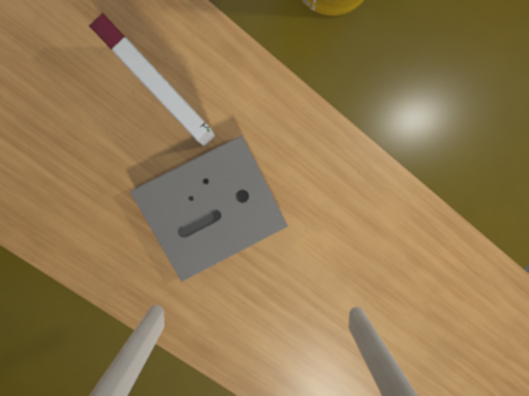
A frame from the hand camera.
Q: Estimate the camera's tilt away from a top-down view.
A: 8 degrees.
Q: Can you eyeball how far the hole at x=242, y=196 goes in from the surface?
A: 8 mm.
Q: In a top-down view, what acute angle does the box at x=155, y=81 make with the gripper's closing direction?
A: 46 degrees.
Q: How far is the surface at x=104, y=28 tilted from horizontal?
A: 0 degrees.
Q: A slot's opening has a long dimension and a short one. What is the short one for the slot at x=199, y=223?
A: 9 mm.
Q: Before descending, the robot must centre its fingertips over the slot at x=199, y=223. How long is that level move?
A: 35 mm.
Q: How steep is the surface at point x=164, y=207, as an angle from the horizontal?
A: 0 degrees.
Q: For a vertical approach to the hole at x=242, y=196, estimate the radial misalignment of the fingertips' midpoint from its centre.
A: 31 mm.
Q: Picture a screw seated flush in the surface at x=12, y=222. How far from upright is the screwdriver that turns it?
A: 0 degrees.
